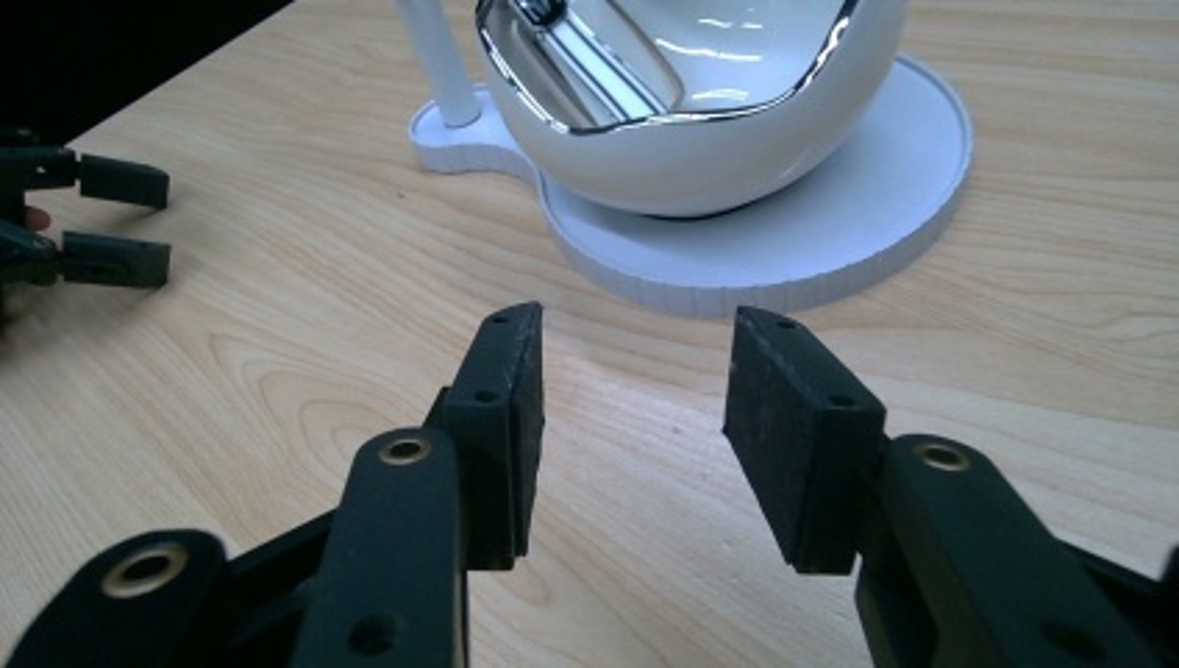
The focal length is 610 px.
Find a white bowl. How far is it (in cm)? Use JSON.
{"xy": [643, 90], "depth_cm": 19.6}
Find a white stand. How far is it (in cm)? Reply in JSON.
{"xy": [779, 257], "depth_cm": 20.1}
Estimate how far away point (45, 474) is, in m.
0.236
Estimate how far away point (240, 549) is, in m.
0.194
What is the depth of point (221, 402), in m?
0.239
